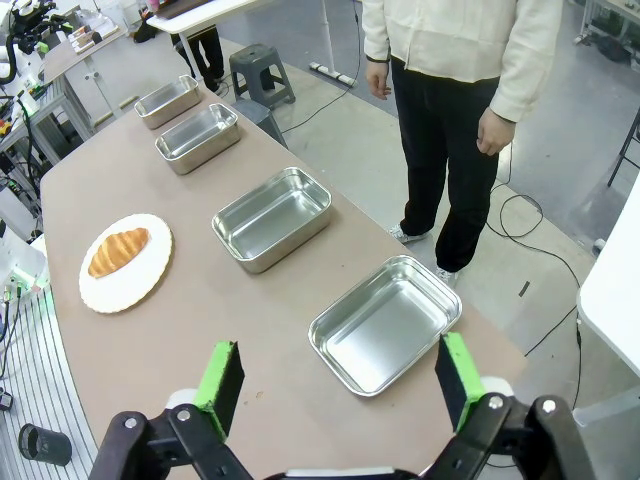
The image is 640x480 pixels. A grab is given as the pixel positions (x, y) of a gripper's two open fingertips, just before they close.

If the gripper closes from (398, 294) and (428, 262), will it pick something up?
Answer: Yes

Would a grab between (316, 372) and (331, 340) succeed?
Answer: No

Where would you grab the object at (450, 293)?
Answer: [[409, 341], [416, 387]]

